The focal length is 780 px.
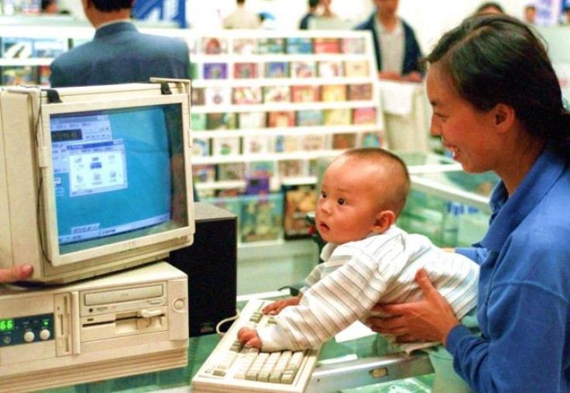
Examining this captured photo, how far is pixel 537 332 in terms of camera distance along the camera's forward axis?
1.30 m

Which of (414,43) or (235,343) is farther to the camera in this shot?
(414,43)

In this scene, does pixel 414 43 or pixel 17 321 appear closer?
pixel 17 321

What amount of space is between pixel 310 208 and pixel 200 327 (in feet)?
8.81

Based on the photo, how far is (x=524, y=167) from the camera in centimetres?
144

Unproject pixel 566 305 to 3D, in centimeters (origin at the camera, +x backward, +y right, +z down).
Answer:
(-132, 47, 18)

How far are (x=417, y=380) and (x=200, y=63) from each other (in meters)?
2.75

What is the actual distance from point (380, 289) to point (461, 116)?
0.37 metres

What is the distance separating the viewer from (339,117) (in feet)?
15.2

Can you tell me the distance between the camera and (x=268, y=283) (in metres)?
4.32

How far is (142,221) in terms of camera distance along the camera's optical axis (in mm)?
1521

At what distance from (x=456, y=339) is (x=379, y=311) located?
0.62ft

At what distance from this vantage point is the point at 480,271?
1.52 metres

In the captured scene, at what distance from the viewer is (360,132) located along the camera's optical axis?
4.67 metres

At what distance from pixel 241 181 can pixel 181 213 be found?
2803mm

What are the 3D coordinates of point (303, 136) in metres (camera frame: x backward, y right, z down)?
(-4.50, 0.10, -0.34)

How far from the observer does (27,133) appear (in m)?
1.31

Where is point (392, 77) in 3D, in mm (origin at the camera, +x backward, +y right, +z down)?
(-5086, 698, -772)

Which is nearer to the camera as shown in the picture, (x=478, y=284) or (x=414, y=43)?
(x=478, y=284)

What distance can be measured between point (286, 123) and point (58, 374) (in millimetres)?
3162

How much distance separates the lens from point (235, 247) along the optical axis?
182 cm

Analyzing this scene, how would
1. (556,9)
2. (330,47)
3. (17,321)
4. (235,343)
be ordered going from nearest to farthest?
(17,321)
(235,343)
(330,47)
(556,9)

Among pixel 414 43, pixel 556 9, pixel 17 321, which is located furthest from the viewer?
pixel 556 9
